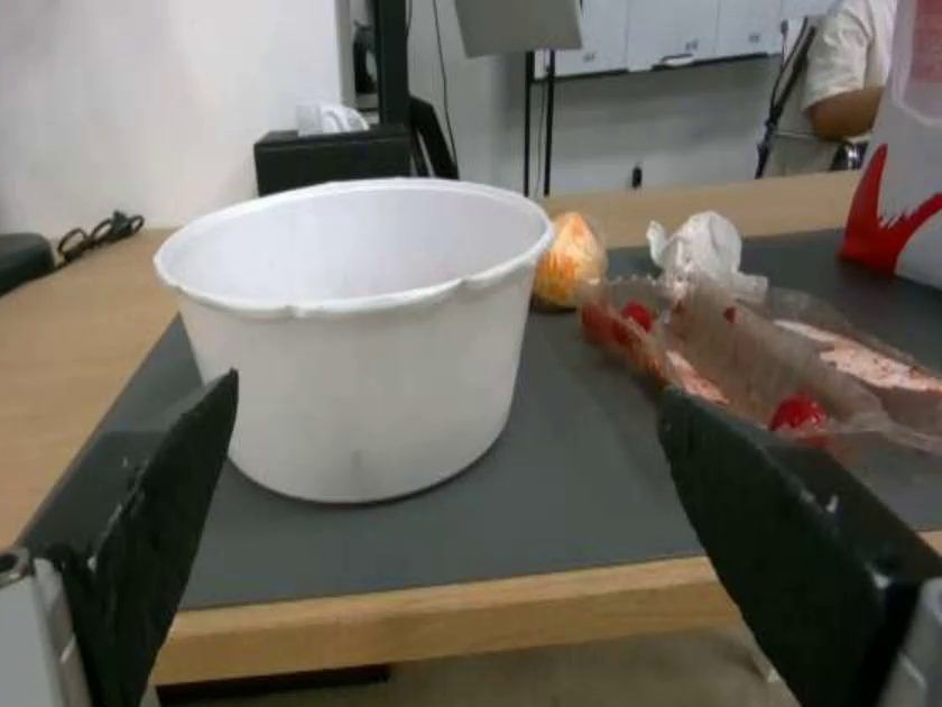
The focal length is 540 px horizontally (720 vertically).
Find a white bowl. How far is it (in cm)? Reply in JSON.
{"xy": [358, 338], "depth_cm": 24.6}
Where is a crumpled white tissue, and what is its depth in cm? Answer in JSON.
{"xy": [701, 249], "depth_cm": 48.2}
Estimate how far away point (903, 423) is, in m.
0.30
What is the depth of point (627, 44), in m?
2.68
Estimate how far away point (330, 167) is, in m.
0.70
